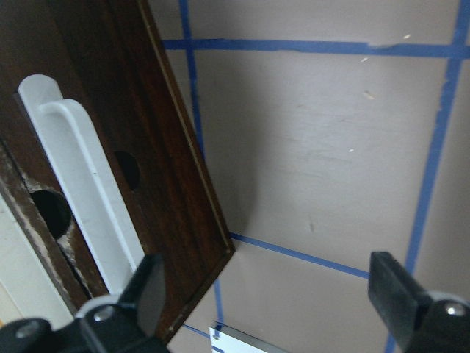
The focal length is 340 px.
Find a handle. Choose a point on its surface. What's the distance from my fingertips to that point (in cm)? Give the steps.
Where the fingertips would meet: at (265, 258), depth ≈ 15.9 cm
Handle: at (62, 124), depth ≈ 24.7 cm
Forward = object depth - fingertip depth = 24.7 - 15.9 = 8.8 cm
Right of the fingertips ≈ -14.0 cm
Down from the fingertips ≈ -7.5 cm
Total distance = sqrt(forward^2 + right^2 + down^2) = sqrt(8.8^2 + (-14.0)^2 + (-7.5)^2) = 18.2 cm
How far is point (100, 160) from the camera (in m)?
0.248
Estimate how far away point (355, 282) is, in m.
0.390
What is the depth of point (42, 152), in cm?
24.7
